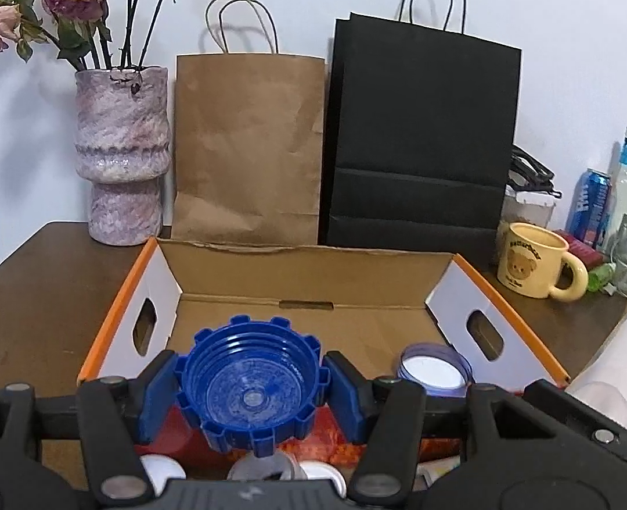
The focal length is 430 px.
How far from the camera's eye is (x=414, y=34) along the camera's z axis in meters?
0.488

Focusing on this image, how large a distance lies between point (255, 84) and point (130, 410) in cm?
51.4

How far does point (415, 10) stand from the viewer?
566 mm

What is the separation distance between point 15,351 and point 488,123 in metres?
0.607

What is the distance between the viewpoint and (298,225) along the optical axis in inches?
23.24

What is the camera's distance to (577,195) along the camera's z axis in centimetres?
70.9

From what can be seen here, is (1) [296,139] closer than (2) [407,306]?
No

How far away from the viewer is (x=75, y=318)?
381 mm

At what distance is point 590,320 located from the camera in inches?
19.76

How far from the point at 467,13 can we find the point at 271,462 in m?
0.656

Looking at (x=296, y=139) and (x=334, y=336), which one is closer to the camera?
(x=334, y=336)

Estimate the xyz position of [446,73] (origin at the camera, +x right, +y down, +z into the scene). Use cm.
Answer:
(17.7, -23.0, 50.7)

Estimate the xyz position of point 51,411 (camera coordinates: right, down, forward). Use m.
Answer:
(-0.061, 0.038, 0.085)

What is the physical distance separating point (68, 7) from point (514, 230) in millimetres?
621

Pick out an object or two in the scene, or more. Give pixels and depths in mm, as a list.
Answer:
- table (11, 308): 373 mm
- purple-rimmed lid (433, 369): 362 mm
- cardboard box (302, 299): 461 mm

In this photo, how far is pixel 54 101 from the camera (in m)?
0.554

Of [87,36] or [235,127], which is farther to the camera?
[235,127]

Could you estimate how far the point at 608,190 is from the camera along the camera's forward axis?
2.157ft
